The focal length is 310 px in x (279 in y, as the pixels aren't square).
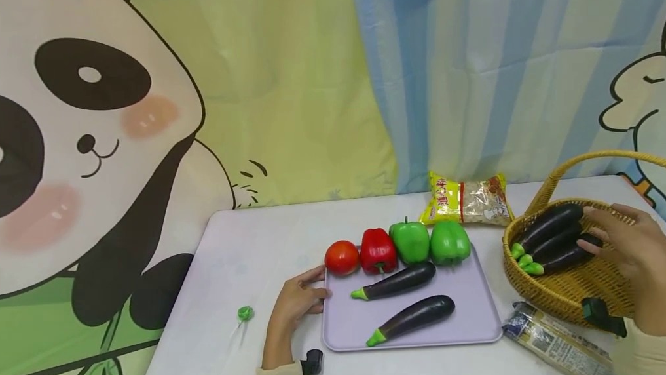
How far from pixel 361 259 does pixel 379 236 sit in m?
0.06

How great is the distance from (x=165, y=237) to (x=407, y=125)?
0.53m

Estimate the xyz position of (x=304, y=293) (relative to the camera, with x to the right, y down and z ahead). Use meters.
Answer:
(-0.048, 0.203, 0.532)

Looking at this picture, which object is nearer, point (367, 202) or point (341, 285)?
point (341, 285)

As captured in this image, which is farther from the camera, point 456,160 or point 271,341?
point 456,160

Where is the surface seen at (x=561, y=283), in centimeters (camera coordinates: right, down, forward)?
(40.7, 19.0, 51.0)

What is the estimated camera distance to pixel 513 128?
0.60 metres

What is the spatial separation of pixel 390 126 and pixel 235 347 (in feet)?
1.71

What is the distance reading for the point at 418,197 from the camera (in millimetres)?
718

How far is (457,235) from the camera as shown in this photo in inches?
21.58

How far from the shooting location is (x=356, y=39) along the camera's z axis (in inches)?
18.47

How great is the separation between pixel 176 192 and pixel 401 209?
483 millimetres

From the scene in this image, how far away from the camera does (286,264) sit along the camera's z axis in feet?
2.15

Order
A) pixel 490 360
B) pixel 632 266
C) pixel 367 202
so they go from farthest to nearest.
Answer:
pixel 367 202, pixel 490 360, pixel 632 266

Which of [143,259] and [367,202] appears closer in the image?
[143,259]

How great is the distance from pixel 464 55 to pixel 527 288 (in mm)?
434

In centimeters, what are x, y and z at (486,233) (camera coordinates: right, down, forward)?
(31.8, 10.6, 60.7)

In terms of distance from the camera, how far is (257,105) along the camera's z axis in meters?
0.57

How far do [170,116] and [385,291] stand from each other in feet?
1.77

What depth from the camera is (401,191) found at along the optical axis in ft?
2.38

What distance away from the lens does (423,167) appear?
2.236ft

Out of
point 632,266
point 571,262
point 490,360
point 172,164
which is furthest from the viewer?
point 172,164

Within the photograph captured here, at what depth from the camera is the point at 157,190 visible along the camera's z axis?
0.63 metres
